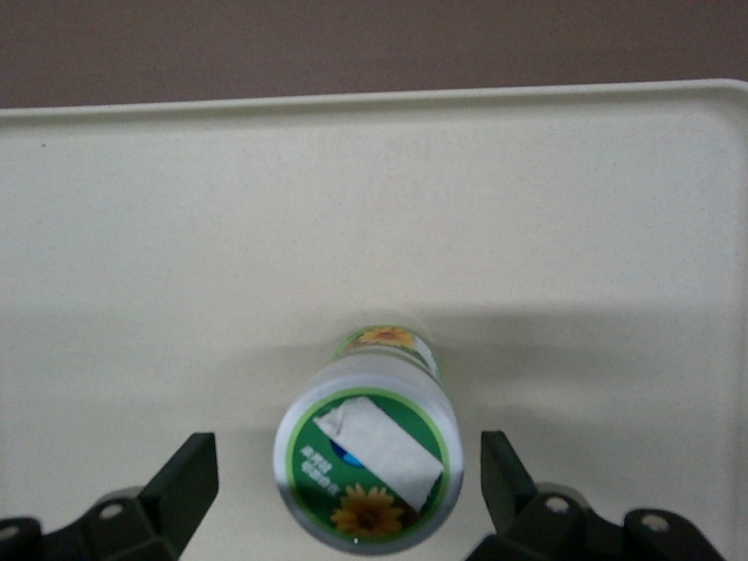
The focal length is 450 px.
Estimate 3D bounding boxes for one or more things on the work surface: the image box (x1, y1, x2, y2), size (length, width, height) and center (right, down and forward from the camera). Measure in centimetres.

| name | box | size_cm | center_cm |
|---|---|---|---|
| white green plastic container | [273, 325, 464, 554] | [4.8, 4.6, 9.9] | [0.3, 4.3, 16.1] |

